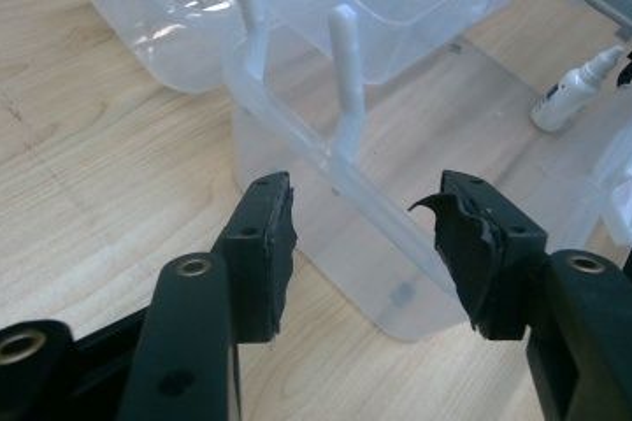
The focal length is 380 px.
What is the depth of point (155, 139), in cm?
25.9
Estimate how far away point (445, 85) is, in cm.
35.9
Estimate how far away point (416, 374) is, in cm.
22.3
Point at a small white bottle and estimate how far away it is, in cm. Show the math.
Location: (573, 92)
Edges: (567, 73), (590, 97)
Size in the image = √((590 − 567)² + (97 − 73)²) = 33 px
Real size ≈ 2.8 cm
Distance = focal length × real size / size in the image = 380 × 2.8 / 33 = 32.2 cm
